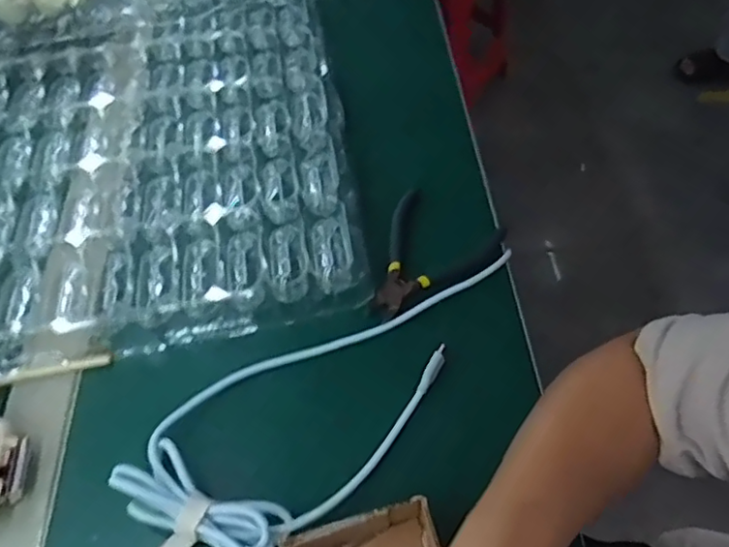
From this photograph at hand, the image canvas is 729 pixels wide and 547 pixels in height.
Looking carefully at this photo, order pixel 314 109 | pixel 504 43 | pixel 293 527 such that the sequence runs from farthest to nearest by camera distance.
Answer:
pixel 504 43 > pixel 314 109 > pixel 293 527

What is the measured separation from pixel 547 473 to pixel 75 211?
403 millimetres

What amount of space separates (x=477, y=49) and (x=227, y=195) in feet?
3.974

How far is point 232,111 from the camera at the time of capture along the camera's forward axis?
1.840 ft

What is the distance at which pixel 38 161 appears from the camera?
0.531 m

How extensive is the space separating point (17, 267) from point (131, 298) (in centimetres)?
9.1

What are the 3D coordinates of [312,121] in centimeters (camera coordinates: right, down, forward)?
(-4.3, -13.4, 53.8)

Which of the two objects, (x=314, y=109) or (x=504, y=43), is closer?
(x=314, y=109)

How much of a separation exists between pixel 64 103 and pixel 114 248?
19.1cm

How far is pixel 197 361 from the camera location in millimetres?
429

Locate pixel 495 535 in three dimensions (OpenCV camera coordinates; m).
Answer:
(0.057, 0.113, 0.258)

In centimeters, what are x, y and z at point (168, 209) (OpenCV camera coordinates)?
(-14.9, -5.0, 49.1)

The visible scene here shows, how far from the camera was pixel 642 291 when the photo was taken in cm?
162.8

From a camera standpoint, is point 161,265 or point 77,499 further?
point 161,265

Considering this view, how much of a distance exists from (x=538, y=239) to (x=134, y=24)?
1335mm

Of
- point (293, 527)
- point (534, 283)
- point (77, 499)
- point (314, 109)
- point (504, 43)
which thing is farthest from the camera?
point (534, 283)

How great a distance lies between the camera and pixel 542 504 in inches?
10.90

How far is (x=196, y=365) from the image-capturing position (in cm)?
42.8

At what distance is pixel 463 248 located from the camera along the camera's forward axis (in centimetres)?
46.9

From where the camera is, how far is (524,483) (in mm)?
280

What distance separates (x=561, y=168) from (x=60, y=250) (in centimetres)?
138.4

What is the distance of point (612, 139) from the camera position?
5.215 ft

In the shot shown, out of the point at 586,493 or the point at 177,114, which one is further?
the point at 177,114
